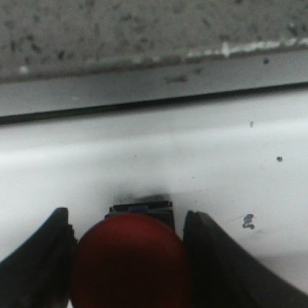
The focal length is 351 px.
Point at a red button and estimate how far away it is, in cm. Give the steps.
Location: (131, 276)
Endpoints: (71, 272), (189, 272)
Size in the image = 189 − 71 = 118 px
Physical size ≈ 3.5 cm
Distance = focal length × physical size ÷ size in the image = 351 × 3.5 ÷ 118 = 10.4 cm
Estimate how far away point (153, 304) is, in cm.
9.8
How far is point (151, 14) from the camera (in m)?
0.091
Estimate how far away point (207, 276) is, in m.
0.097
